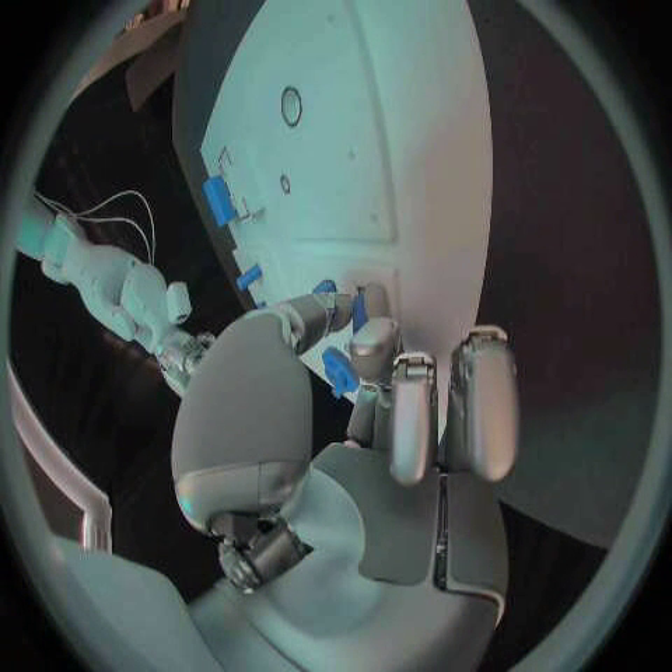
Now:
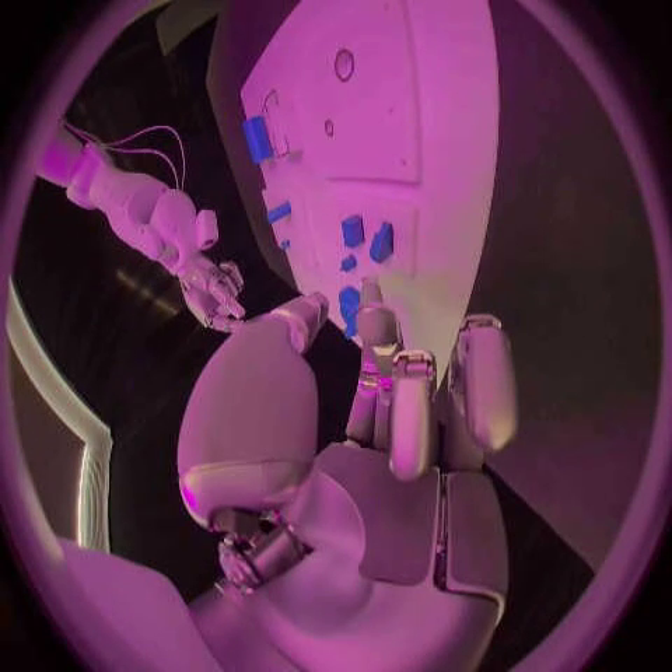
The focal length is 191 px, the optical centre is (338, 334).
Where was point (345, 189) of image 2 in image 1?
[312, 251]
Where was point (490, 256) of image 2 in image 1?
[488, 311]
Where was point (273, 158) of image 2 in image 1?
[236, 221]
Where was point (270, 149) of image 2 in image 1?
[232, 211]
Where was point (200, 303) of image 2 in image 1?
[180, 381]
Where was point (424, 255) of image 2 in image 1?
[410, 318]
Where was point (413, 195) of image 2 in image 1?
[390, 252]
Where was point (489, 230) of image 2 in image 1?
[485, 282]
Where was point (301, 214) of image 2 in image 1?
[273, 278]
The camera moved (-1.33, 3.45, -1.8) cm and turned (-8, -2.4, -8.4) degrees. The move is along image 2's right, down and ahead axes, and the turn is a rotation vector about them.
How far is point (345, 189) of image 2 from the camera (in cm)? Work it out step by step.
Same point in image 1: (312, 251)
Lens distortion: too large to triangulate
Depth ≈ 17.6 cm
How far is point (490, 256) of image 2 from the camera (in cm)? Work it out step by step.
Same point in image 1: (488, 311)
Lens distortion: too large to triangulate
Depth ≈ 10.6 cm
